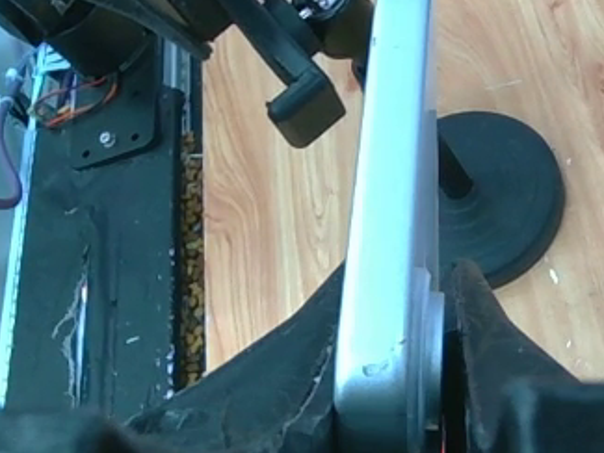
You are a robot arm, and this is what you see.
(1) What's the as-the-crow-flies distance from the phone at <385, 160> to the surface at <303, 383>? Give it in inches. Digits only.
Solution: 1.1
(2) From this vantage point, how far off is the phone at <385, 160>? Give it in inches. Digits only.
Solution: 3.8
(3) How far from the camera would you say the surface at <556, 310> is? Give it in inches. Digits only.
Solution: 16.2
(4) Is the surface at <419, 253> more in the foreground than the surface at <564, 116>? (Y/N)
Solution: Y
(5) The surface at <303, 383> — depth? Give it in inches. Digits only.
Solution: 3.5
